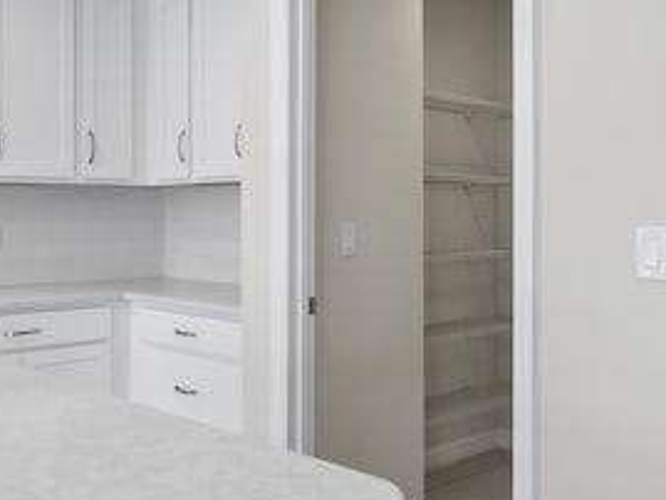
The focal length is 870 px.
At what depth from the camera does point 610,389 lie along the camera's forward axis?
6.61 feet

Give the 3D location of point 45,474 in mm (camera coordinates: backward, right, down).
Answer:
(-1040, -351, 273)

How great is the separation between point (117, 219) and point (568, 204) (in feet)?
9.32

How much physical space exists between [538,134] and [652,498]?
0.86 meters

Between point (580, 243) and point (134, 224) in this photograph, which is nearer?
point (580, 243)

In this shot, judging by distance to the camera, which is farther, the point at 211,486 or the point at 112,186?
the point at 112,186

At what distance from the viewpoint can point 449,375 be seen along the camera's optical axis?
446 centimetres

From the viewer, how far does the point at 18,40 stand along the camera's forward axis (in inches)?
142

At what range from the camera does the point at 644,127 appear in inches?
76.3

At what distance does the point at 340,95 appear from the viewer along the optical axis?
310 centimetres

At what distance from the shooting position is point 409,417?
3.46 metres

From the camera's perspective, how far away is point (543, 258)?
2120 millimetres

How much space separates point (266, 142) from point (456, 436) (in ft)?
7.35

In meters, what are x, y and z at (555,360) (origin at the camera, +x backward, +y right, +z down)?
(-2.11, 0.52, 0.26)

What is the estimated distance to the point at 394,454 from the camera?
3.38 meters

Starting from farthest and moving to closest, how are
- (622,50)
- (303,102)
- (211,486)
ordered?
(303,102)
(622,50)
(211,486)

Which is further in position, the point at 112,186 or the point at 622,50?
the point at 112,186

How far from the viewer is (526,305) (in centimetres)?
215

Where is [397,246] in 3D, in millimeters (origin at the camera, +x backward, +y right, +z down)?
(-3360, 242, -16)

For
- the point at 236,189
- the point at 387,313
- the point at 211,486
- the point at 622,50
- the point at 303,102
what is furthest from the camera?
the point at 236,189

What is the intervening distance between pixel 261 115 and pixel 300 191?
1.02 feet

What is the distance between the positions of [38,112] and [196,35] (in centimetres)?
77

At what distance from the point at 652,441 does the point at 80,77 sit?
2.89m
